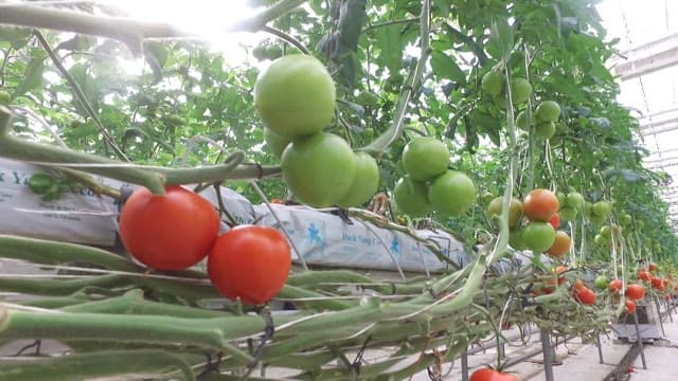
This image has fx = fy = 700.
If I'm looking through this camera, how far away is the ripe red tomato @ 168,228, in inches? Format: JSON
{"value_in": 21}
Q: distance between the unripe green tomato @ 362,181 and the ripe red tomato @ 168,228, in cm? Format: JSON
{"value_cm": 19}
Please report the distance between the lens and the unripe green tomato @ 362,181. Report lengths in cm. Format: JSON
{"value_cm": 65}
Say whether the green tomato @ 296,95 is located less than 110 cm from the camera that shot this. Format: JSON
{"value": true}
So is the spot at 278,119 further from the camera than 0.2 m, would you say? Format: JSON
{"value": true}
